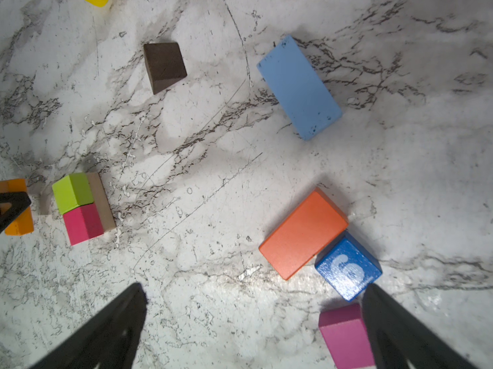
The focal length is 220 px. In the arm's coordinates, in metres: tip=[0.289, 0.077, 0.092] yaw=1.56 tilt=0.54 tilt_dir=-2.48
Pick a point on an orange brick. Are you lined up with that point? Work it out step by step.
Orange brick: at (316, 221)
Where the gripper would land: (286, 241)
Offset right in the picture ≈ 0.020 m
Offset up in the picture ≈ 0.016 m
Picture right, in the arm's axes = (cos(yaw), sin(yaw)) = (cos(1.56), sin(1.56)) = (0.011, 1.000)
Picture up, in the arm's axes = (-sin(yaw), cos(yaw)) = (-1.000, 0.011)
Move = offset right * picture right + offset up * picture up = 0.020 * (0.011, 1.000) + 0.016 * (-1.000, 0.011) = (-0.016, 0.020) m
Goal = tip + move = (0.289, 0.077) + (-0.016, 0.020) = (0.273, 0.097) m
Distance to move = sqrt((-0.016)^2 + 0.020^2) = 0.026 m
Lined up (within 0.02 m)? 0.026 >= 0.02, so no
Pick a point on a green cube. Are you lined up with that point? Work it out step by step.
Green cube: at (71, 189)
Where the gripper would land: (286, 241)
Offset right in the picture ≈ -0.199 m
Offset up in the picture ≈ 0.029 m
Picture right, in the arm's axes = (cos(yaw), sin(yaw)) = (cos(1.56), sin(1.56)) = (0.011, 1.000)
Picture up, in the arm's axes = (-sin(yaw), cos(yaw)) = (-1.000, 0.011)
Move = offset right * picture right + offset up * picture up = -0.199 * (0.011, 1.000) + 0.029 * (-1.000, 0.011) = (-0.031, -0.199) m
Goal = tip + move = (0.289, 0.077) + (-0.031, -0.199) = (0.258, -0.122) m
Distance to move = sqrt((-0.031)^2 + (-0.199)^2) = 0.201 m
Lined up (within 0.02 m)? 0.201 >= 0.02, so no
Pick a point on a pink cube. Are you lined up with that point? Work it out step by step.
Pink cube: at (82, 222)
Where the gripper would land: (286, 241)
Offset right in the picture ≈ -0.189 m
Offset up in the picture ≈ 0.000 m
Picture right, in the arm's axes = (cos(yaw), sin(yaw)) = (cos(1.56), sin(1.56)) = (0.011, 1.000)
Picture up, in the arm's axes = (-sin(yaw), cos(yaw)) = (-1.000, 0.011)
Move = offset right * picture right + offset up * picture up = -0.189 * (0.011, 1.000) + 0.000 * (-1.000, 0.011) = (-0.002, -0.189) m
Goal = tip + move = (0.289, 0.077) + (-0.002, -0.189) = (0.287, -0.112) m
Distance to move = sqrt((-0.002)^2 + (-0.189)^2) = 0.189 m
Lined up (within 0.02 m)? 0.189 >= 0.02, so no
